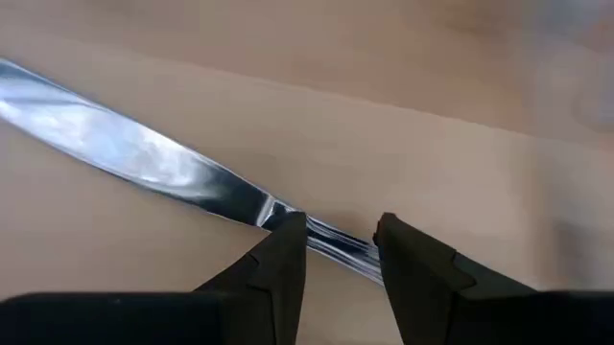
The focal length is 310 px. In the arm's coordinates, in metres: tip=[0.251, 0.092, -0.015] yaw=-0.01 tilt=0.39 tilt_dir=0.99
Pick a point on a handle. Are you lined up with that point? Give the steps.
Handle: at (331, 242)
Where the gripper would land: (338, 229)
Gap right in the image ≈ -0.003 m
Gap up in the image ≈ -0.004 m
Image right, in the arm's axes = (cos(yaw), sin(yaw)) = (cos(-0.01), sin(-0.01)) = (1.000, -0.010)
Image up, in the arm's axes = (-sin(yaw), cos(yaw)) = (0.010, 1.000)
Move = gap right × image right + gap up × image up = -0.003 × (1.000, -0.010) + (-0.004) × (0.010, 1.000) = (-0.003, -0.004) m
Target = tip + move = (0.251, 0.092) + (-0.003, -0.004) = (0.248, 0.088) m
Length of the move = √((-0.003)² + (-0.004)²) = 0.005 m
Lined up (within 0.02 m)? 0.005 < 0.02, so yes
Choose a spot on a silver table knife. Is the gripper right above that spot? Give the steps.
Silver table knife: at (145, 158)
Where the gripper would land: (338, 229)
Gap right in the image ≈ -0.062 m
Gap up in the image ≈ 0.025 m
Image right, in the arm's axes = (cos(yaw), sin(yaw)) = (cos(-0.01), sin(-0.01)) = (1.000, -0.010)
Image up, in the arm's axes = (-sin(yaw), cos(yaw)) = (0.010, 1.000)
Move = gap right × image right + gap up × image up = -0.062 × (1.000, -0.010) + 0.025 × (0.010, 1.000) = (-0.062, 0.026) m
Target = tip + move = (0.251, 0.092) + (-0.062, 0.026) = (0.189, 0.118) m
Length of the move = √((-0.062)² + 0.026²) = 0.067 m
Lined up (within 0.02 m)? 0.067 ≥ 0.02, so no
